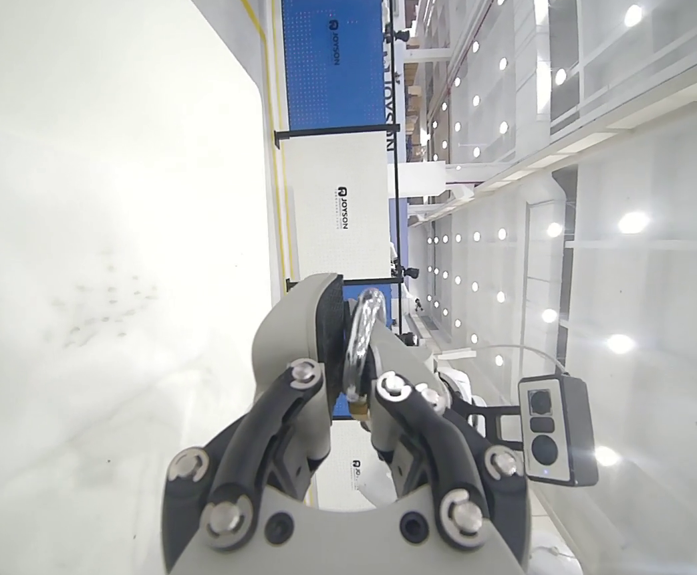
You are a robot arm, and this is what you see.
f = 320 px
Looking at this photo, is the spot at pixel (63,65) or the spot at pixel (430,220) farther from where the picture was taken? the spot at pixel (430,220)
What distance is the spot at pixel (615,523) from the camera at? about 6.05 metres
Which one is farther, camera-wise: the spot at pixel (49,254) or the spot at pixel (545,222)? the spot at pixel (545,222)
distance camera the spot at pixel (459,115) about 11.11 metres
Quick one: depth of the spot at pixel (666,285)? about 5.95 metres
